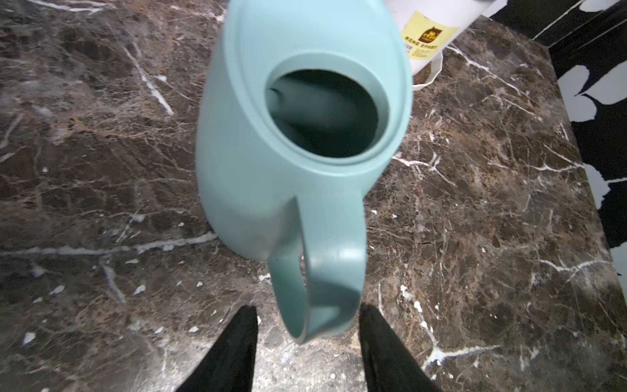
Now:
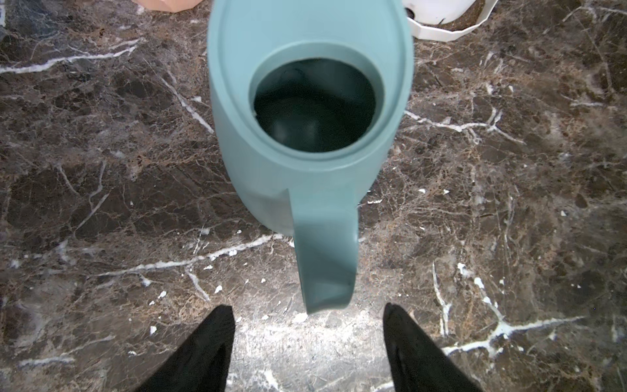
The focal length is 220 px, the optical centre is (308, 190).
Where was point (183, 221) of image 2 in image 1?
[112, 202]
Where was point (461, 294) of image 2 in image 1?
[402, 317]
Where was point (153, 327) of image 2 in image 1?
[30, 335]
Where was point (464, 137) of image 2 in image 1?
[411, 171]
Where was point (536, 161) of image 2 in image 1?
[464, 203]
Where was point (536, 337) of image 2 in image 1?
[463, 364]
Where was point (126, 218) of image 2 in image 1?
[31, 186]
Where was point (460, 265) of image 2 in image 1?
[403, 287]
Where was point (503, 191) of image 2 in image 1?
[439, 223]
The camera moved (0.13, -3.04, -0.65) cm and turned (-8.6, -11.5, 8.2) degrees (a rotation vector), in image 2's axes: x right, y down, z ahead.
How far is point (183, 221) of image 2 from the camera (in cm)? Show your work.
In image 1: (112, 202)
Lens distortion: small
With the camera's turn undone = (112, 202) rotated by (8.6, 11.5, -8.2) degrees = (181, 191)
Shift in y = 191 - 221 = -30 px
Pixels from centre = 191 - 190 = 1 px
Depth = (focal length * move down - pixels from centre * move ahead) / shift = (220 * (-3.04) - 1 * (-0.65)) / (-30) = (-668.8 - (-0.65)) / (-30) = -668.15 / (-30) = 22.3 cm
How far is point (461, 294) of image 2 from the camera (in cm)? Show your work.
In image 1: (402, 317)
Lens distortion: small, but non-square pixels can throw off triangulation
Depth ~ 24.2 cm
